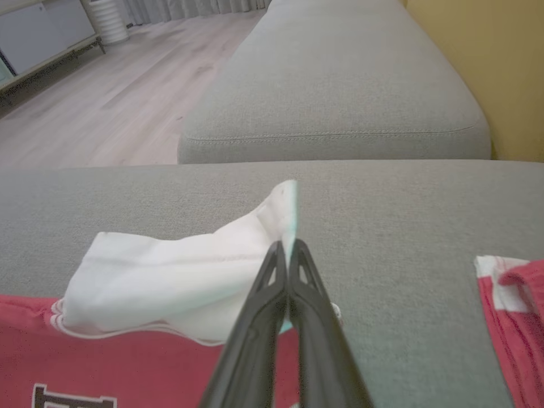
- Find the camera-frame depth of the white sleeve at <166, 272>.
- approximately 13 centimeters
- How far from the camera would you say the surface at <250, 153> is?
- approximately 48 centimeters
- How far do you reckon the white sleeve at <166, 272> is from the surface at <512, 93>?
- approximately 56 centimeters
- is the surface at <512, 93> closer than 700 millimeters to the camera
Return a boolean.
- true
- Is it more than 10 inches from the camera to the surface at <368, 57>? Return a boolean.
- true
